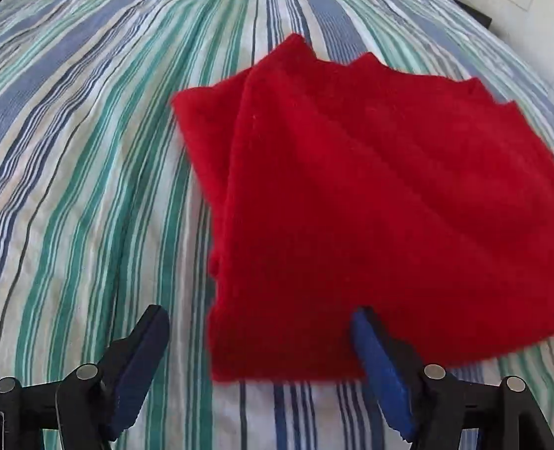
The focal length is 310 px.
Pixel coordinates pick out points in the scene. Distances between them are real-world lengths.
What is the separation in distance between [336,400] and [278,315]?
47 mm

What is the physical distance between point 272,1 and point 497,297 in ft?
1.44

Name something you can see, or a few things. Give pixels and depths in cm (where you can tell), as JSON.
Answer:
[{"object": "red knitted garment", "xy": [385, 217]}, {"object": "striped bed sheet", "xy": [40, 198], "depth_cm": 14.3}]

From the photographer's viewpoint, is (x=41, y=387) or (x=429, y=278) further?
(x=429, y=278)

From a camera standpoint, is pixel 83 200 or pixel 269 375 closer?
pixel 269 375

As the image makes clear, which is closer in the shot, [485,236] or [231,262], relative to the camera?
[231,262]

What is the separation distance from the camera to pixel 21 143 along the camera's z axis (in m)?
0.16

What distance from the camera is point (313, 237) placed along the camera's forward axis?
13.1 cm

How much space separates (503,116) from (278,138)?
0.27 meters

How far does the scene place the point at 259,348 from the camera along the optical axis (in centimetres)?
11.5

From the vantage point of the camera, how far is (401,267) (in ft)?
0.43

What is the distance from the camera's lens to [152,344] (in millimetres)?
92

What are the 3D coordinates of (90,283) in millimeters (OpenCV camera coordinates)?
(-89, 28, 125)

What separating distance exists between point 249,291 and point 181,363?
1.75 inches

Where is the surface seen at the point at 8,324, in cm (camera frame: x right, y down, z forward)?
(-13.4, 5.0, 10.3)

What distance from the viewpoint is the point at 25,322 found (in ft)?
0.35

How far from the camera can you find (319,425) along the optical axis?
10.8cm

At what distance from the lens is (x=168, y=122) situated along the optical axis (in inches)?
7.33
